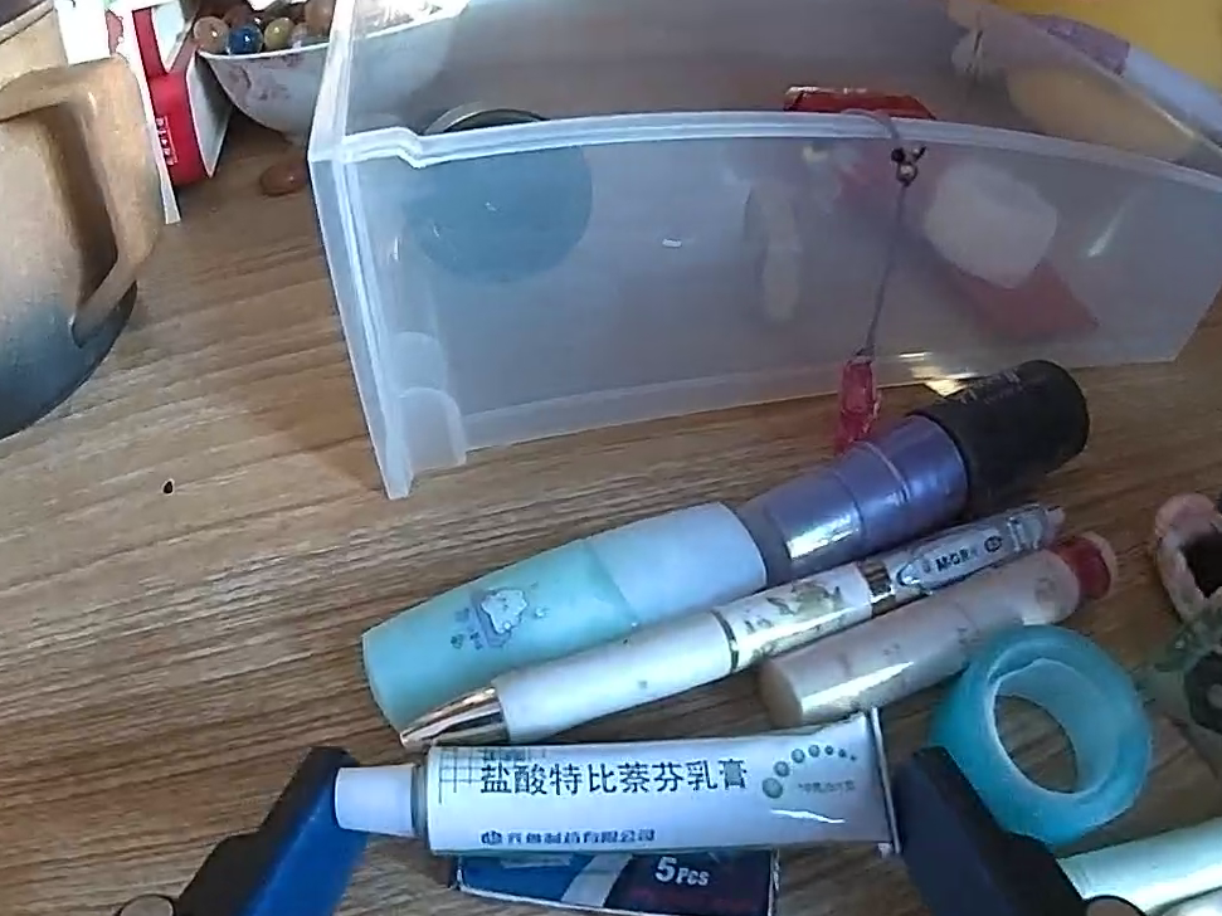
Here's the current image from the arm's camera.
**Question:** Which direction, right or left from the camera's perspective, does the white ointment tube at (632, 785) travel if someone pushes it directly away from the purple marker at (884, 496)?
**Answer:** Left

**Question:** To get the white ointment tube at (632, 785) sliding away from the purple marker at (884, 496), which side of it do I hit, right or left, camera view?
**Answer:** Right

